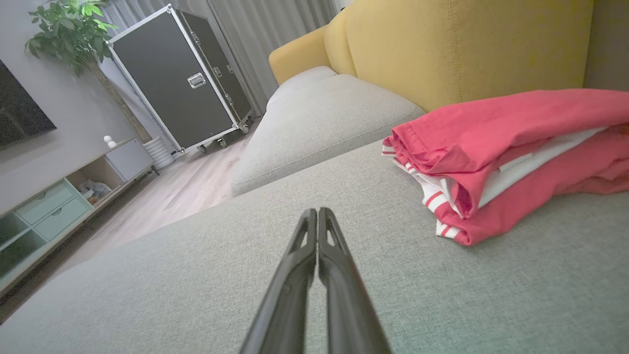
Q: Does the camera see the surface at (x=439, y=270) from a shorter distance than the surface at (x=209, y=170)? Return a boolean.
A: True
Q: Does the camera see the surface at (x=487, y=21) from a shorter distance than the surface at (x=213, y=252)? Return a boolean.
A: False
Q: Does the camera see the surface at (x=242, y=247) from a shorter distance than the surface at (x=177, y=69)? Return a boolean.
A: True
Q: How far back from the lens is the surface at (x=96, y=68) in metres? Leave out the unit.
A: 2.546
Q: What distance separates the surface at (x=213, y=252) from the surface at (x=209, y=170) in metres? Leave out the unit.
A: 2.027
